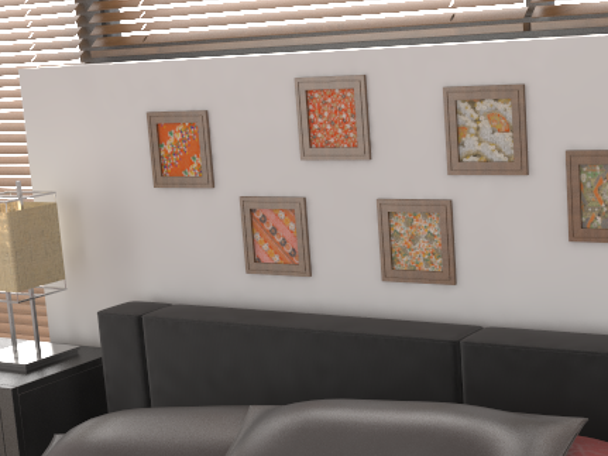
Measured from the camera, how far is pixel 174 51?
11.8ft

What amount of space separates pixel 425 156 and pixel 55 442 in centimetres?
107

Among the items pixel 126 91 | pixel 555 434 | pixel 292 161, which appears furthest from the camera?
pixel 126 91

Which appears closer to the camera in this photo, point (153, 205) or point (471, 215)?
point (471, 215)

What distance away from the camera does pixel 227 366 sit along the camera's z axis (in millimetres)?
3097

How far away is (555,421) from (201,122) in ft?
4.48

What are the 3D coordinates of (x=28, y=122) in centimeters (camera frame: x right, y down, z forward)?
(-77, -30, 362)

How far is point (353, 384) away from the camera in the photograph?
9.48 ft

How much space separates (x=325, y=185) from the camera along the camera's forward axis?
10.1 ft

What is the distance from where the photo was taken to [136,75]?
3.36 meters

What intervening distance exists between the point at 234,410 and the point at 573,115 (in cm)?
97

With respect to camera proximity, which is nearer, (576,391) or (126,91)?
(576,391)

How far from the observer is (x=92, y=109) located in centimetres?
347

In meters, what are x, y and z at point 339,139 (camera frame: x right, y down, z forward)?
(0.09, -0.21, 3.02)

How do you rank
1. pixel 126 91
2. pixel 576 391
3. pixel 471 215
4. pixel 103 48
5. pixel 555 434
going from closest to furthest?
1. pixel 555 434
2. pixel 576 391
3. pixel 471 215
4. pixel 126 91
5. pixel 103 48

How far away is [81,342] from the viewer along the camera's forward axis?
3649 millimetres

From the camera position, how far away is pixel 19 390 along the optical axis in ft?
10.5

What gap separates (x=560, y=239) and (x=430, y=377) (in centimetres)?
42

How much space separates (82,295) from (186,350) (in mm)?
571

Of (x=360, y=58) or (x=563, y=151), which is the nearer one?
(x=563, y=151)

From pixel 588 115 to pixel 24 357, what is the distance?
65.3 inches

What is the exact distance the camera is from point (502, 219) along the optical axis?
9.21ft

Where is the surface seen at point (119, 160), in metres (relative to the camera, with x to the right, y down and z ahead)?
(-0.50, -0.18, 3.44)
